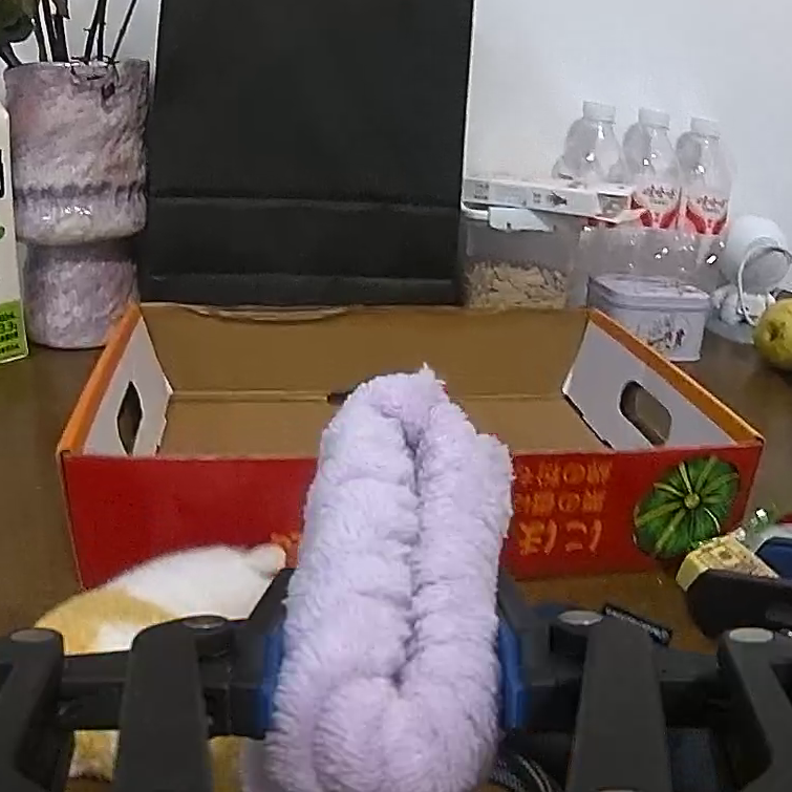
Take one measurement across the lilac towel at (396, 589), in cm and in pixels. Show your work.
True size ~ 3.3 cm
Edge pixels: (294, 572), (496, 607)
Size in pixels = sqrt((496 - 294)**2 + (607 - 572)**2) = 205 px
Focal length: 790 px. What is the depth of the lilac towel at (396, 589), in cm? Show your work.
Depth = focal length * true size / size in pixels = 790 * 3.3 / 205 = 12.7 cm
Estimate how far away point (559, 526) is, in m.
0.351
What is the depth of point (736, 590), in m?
0.171
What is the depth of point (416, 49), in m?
0.572
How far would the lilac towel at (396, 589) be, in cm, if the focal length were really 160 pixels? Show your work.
Depth = focal length * true size / size in pixels = 160 * 3.3 / 205 = 2.6 cm
